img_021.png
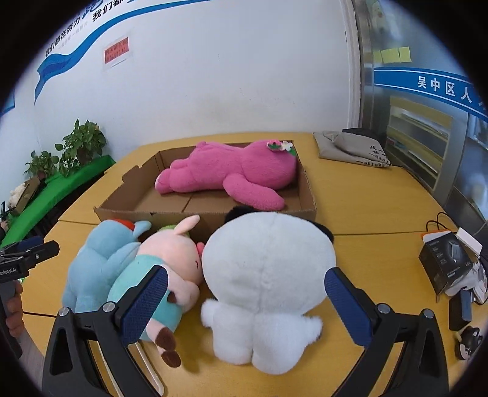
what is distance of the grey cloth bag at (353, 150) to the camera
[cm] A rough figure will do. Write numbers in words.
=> Sixty-one centimetres.
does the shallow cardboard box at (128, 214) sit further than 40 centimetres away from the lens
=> No.
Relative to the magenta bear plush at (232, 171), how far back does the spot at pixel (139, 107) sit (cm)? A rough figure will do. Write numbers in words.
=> Fifty centimetres.
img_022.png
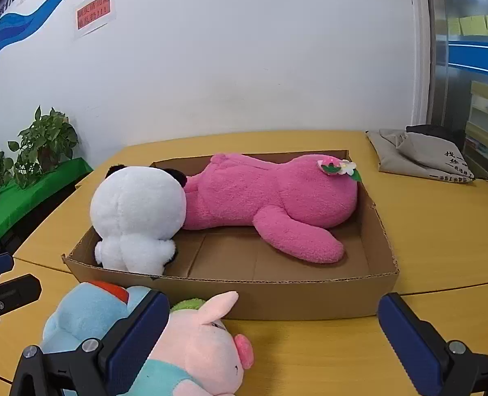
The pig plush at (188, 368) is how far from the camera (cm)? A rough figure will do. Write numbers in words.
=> Seventeen centimetres.
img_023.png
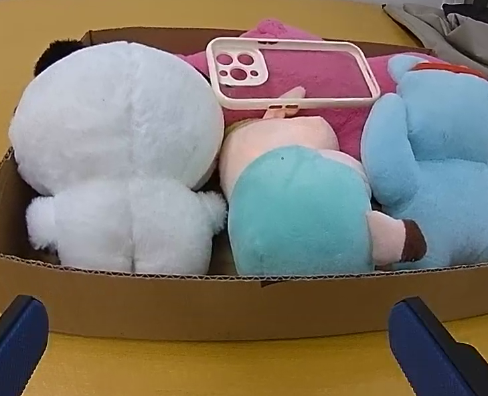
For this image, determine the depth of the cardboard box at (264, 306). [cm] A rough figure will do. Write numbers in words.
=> Twenty-three centimetres.
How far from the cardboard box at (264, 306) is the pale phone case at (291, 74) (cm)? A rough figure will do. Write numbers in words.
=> Twenty-one centimetres.
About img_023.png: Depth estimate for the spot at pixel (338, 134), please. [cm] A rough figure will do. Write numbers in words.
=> Thirty-five centimetres.
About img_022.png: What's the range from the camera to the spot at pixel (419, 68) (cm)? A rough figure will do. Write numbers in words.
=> Seventy-two centimetres.
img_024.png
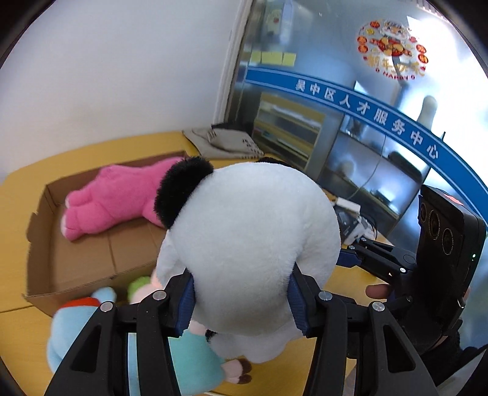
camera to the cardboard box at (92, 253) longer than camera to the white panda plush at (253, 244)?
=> Yes.
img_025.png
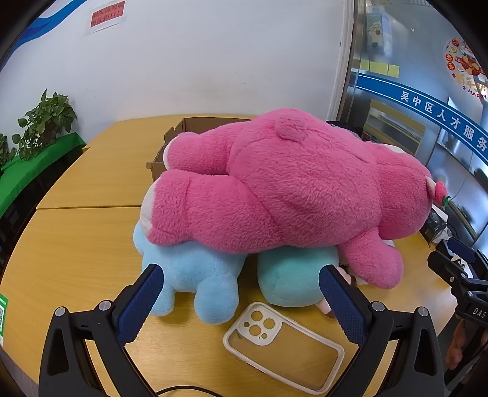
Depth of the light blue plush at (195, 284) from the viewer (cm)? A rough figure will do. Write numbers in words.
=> Eighteen centimetres.
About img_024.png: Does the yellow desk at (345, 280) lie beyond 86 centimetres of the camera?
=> No.
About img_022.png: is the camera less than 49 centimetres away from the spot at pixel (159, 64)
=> No.
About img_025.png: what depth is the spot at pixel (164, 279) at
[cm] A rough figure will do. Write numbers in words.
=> Eighteen centimetres.
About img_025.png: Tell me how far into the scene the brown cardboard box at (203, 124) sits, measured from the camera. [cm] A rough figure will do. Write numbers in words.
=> Fifty-one centimetres.
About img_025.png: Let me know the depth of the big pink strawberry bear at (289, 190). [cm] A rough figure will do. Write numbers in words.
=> Thirteen centimetres.
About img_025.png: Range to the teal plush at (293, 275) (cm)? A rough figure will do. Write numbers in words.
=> Seventeen centimetres.
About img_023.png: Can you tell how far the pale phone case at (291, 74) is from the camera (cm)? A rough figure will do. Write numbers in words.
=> Thirty-five centimetres.
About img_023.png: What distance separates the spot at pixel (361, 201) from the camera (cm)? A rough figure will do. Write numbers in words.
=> Twenty-four centimetres.
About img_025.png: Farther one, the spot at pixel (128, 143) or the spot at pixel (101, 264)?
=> The spot at pixel (128, 143).
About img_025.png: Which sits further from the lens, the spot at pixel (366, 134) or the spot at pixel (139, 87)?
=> The spot at pixel (366, 134).
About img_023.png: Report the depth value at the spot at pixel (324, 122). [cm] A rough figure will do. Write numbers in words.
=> Thirty-two centimetres.
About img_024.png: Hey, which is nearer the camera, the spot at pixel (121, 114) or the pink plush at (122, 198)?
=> The pink plush at (122, 198).
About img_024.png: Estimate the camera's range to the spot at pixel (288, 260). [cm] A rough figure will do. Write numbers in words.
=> Ten centimetres.
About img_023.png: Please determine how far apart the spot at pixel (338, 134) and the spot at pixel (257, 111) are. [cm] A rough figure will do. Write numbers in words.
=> Seven centimetres.
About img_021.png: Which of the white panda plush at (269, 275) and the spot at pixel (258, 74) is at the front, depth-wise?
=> The white panda plush at (269, 275).
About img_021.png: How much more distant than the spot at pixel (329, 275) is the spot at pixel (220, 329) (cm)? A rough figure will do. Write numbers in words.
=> Seven centimetres.
